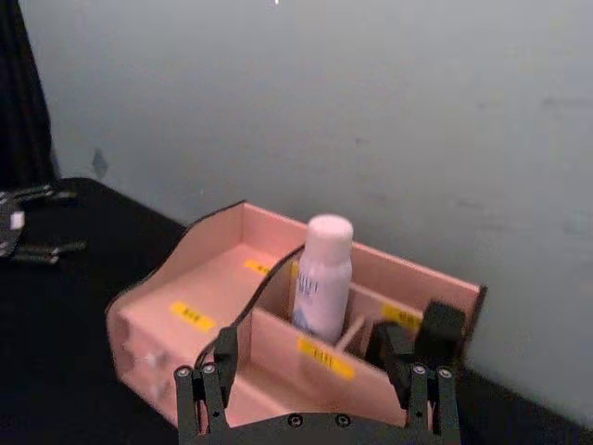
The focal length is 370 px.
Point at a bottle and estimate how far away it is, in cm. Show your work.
Location: (324, 278)
Endpoints: (315, 335), (332, 215)
Size in the image = sqrt((332 - 315)**2 + (335 - 215)**2) = 121 px
Actual size ~ 10.0 cm
Distance = focal length * actual size / size in the image = 370 * 10.0 / 121 = 30.6 cm
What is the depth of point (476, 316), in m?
0.28
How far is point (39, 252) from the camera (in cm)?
34.4
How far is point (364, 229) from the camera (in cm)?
45.0
